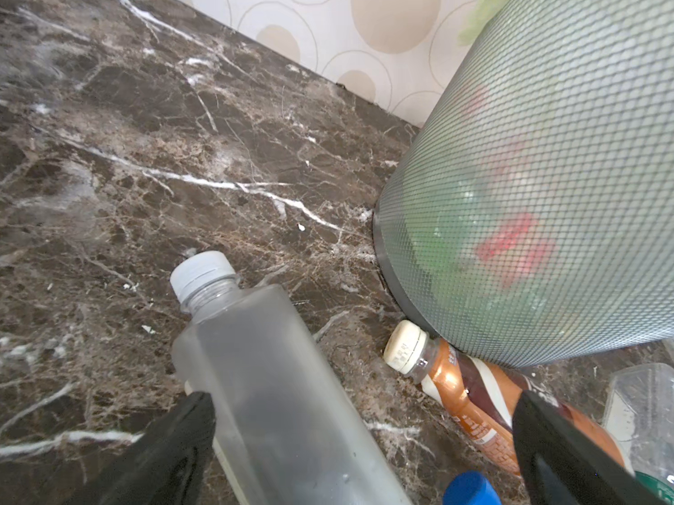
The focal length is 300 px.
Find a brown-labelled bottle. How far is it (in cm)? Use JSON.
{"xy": [477, 389], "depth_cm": 19.7}
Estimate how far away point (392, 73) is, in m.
0.411
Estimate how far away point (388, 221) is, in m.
0.257
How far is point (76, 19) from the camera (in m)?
0.257
